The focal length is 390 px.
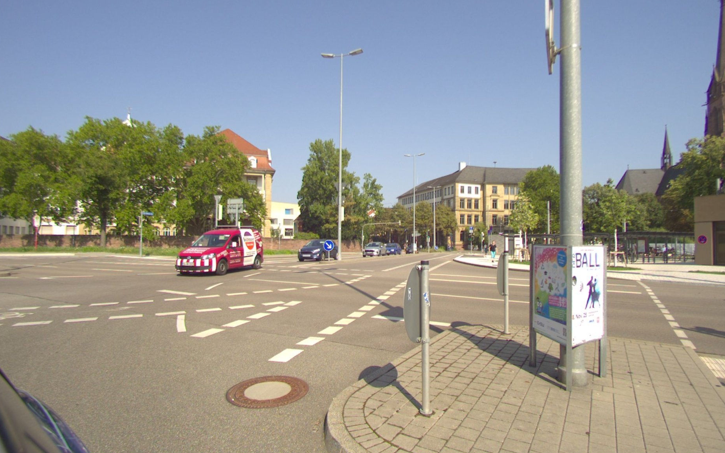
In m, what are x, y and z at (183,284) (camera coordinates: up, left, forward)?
(-1.80, 5.68, 12.42)

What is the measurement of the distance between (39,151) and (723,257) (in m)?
74.0

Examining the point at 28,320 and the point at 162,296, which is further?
the point at 162,296

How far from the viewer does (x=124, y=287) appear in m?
11.6

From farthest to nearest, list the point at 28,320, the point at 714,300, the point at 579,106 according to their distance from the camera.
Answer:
the point at 714,300 > the point at 28,320 > the point at 579,106

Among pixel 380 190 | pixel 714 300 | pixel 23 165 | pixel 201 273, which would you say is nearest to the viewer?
pixel 714 300

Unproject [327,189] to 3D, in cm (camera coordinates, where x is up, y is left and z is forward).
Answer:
(708, 680, 7677)

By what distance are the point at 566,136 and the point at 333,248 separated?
61.9 feet

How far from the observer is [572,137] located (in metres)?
3.60

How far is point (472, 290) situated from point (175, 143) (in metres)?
59.1

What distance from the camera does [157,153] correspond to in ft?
188

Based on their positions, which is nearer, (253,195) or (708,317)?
(708,317)

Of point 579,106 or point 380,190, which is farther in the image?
point 380,190

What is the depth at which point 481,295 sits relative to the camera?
9745mm

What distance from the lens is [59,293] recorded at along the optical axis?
10.5 metres

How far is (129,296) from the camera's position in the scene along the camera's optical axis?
10.1 metres

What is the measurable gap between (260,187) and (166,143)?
20616 mm

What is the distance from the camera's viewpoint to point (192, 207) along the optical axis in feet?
192

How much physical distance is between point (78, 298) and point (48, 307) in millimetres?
1412

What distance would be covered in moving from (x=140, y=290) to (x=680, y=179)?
276ft

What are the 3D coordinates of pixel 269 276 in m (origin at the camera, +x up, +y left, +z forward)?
(-1.85, 3.51, 14.82)

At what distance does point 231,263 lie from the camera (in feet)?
49.9

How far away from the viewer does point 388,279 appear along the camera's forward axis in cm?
1360
